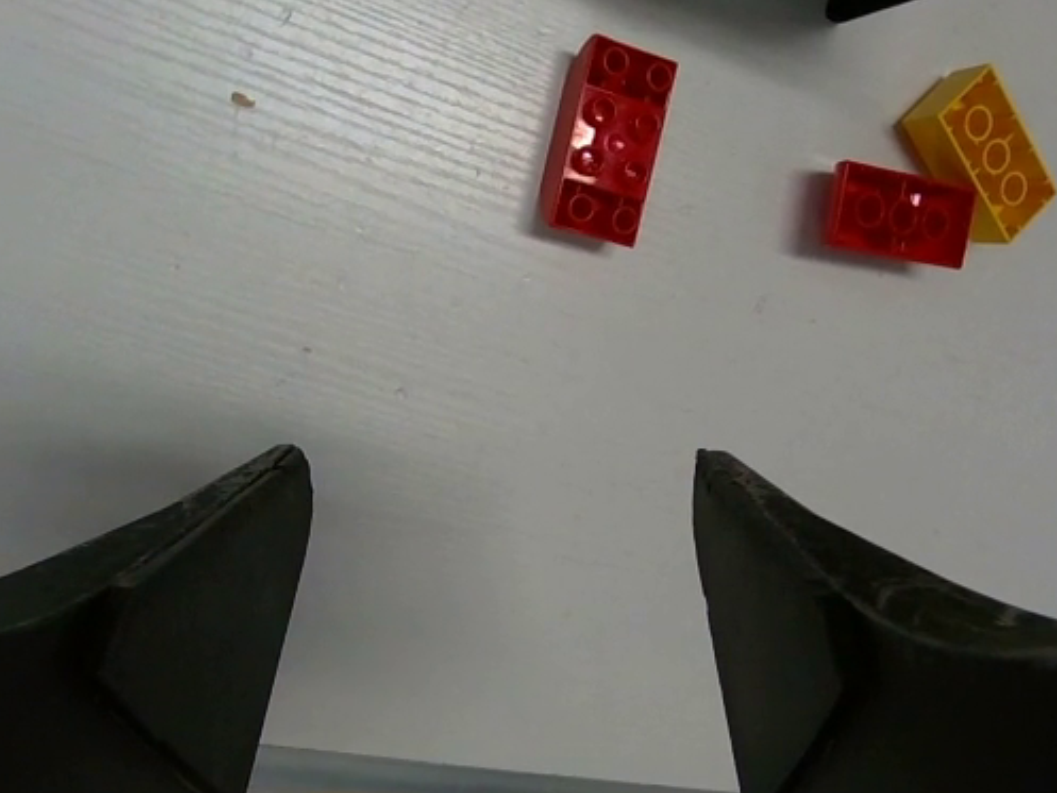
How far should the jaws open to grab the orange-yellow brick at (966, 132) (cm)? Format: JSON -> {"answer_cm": 3.8}
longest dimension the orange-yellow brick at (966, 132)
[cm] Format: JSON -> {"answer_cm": 6.8}
